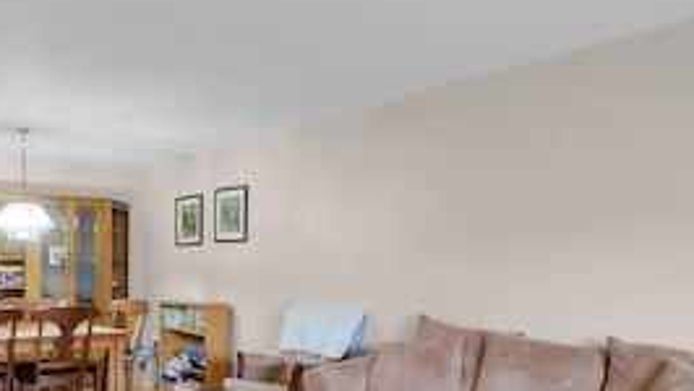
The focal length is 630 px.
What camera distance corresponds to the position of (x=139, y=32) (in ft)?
9.44

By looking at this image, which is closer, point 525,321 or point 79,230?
point 525,321

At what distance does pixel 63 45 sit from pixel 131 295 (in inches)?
158

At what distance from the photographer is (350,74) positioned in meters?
3.74

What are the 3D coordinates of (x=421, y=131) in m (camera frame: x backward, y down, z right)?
(-4.17, -0.36, 0.39)

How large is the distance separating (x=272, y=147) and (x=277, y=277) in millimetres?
1050

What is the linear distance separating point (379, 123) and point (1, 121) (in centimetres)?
266

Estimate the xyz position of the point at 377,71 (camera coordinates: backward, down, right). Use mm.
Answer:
(-3724, -656, 108)

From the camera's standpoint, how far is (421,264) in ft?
13.3

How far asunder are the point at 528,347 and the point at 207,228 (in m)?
3.20

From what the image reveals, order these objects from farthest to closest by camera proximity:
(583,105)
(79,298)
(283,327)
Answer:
1. (79,298)
2. (283,327)
3. (583,105)

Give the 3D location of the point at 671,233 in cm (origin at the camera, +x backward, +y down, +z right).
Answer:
(-322, 21, 137)

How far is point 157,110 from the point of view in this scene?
4.21 meters

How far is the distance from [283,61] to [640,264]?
1.96 metres

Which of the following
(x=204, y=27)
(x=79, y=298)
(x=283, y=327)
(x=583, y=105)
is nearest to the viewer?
(x=204, y=27)

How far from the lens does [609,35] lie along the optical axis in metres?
3.42

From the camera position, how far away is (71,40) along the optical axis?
9.43 ft

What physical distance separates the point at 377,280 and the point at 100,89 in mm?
2136

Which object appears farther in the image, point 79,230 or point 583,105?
point 79,230

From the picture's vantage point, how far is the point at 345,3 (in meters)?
2.80

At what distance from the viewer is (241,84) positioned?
379 cm

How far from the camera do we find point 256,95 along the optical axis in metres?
4.03

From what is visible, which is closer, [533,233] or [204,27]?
[204,27]
